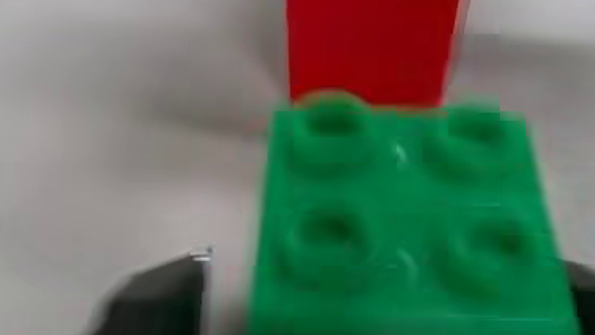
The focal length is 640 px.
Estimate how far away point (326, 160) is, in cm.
7.8
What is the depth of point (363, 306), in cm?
6.8
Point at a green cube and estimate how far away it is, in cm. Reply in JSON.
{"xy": [413, 319], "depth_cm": 6.7}
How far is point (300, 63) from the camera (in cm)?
12.9
